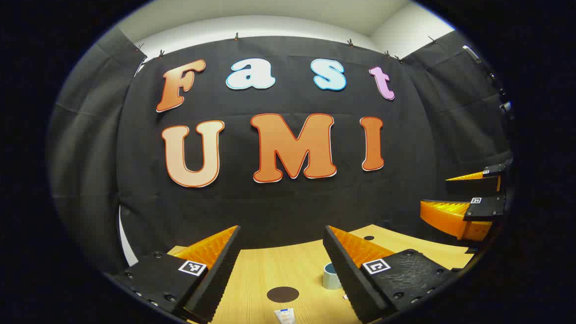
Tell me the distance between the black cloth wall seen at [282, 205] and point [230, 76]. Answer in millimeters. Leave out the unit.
748
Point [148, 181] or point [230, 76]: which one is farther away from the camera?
point [230, 76]
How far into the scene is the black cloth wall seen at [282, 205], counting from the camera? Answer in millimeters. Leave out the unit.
629
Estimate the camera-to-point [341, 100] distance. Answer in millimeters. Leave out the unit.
721
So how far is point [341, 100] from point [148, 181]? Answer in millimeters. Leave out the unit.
1085
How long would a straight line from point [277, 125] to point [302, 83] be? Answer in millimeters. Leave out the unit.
303
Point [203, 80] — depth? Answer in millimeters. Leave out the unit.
616
